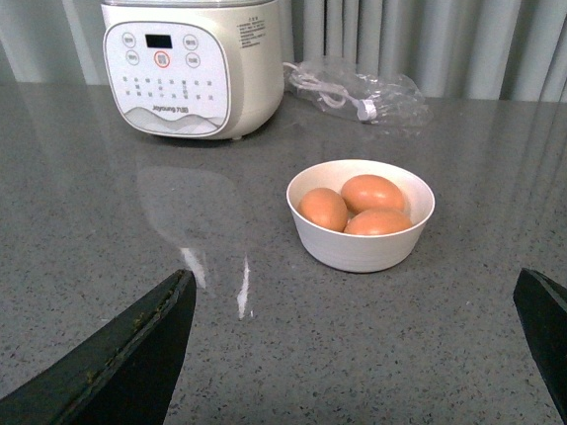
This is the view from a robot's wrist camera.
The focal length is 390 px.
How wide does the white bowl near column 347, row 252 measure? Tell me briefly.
Maybe 11 cm.
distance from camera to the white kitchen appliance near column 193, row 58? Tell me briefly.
Roughly 43 cm from the viewpoint.
